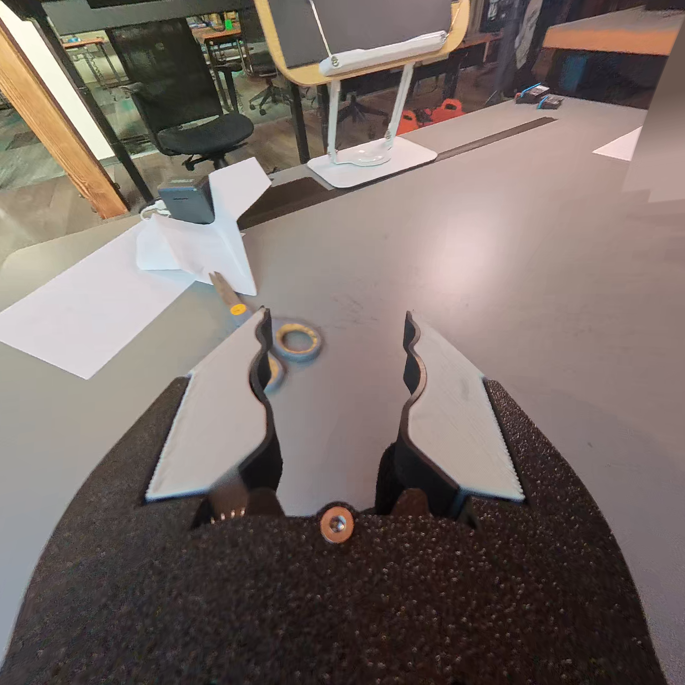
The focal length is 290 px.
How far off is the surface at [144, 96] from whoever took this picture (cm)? About 164.7cm
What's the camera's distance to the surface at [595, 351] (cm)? About 25.8cm
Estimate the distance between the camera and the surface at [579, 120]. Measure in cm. About 60.6cm
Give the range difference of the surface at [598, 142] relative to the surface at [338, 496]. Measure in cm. About 32.4cm
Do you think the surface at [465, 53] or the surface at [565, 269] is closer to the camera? The surface at [565, 269]
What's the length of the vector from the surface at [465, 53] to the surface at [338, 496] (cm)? About 254.0cm
